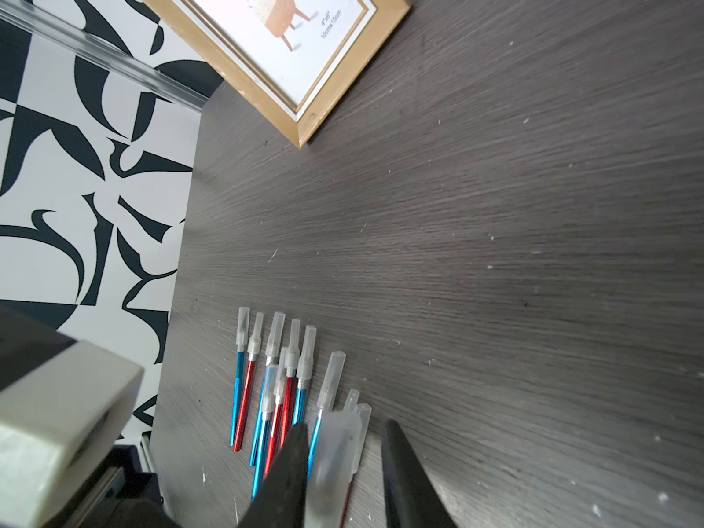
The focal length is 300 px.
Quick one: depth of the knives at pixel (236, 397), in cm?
I'd say 32.0 cm.
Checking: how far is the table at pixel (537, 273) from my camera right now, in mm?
Roughly 138 mm.
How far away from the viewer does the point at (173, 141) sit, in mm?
It's 677 mm away.
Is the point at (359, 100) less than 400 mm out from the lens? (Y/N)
Y
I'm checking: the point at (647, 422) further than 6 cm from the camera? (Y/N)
Y
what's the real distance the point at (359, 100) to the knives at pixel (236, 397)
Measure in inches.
They're about 12.0 in apart.
